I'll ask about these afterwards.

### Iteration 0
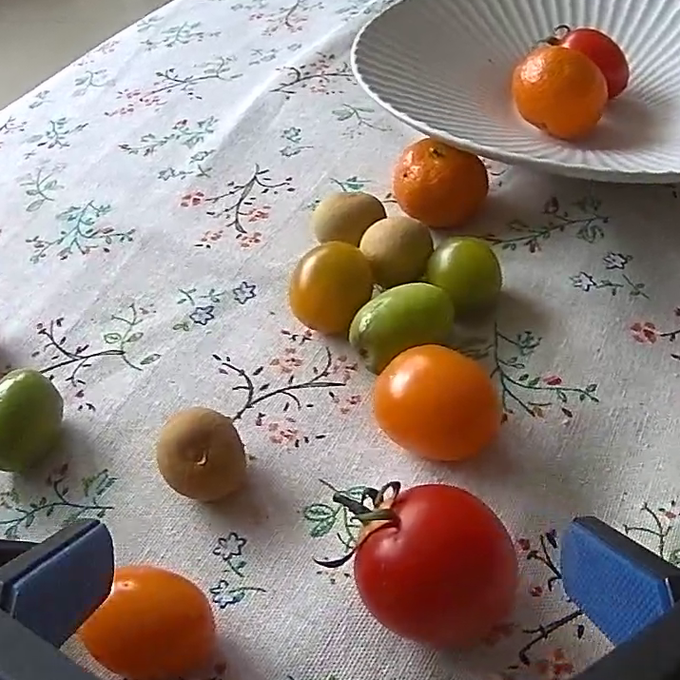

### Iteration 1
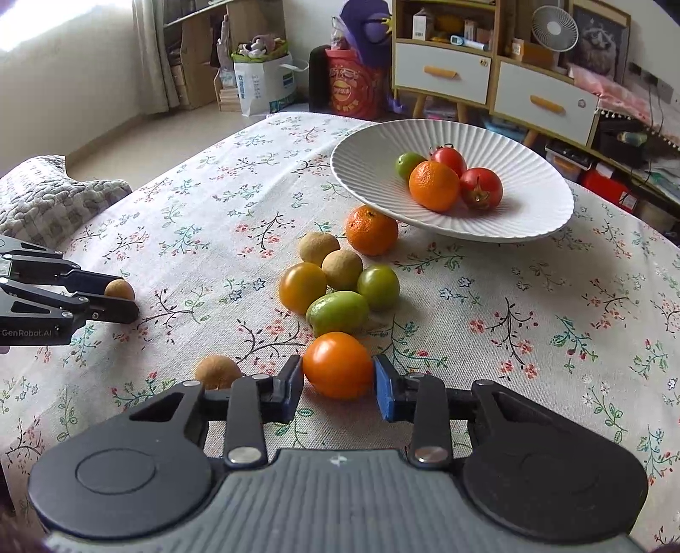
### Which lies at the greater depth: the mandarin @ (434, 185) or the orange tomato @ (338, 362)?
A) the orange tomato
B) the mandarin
B


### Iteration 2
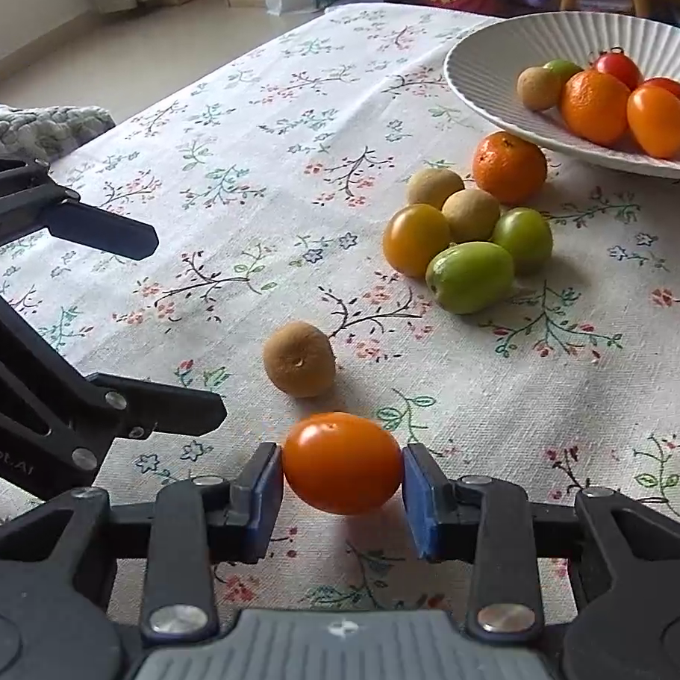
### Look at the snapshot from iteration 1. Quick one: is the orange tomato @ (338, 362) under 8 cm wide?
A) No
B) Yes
B

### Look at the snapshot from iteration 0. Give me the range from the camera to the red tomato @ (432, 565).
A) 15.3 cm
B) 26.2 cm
A

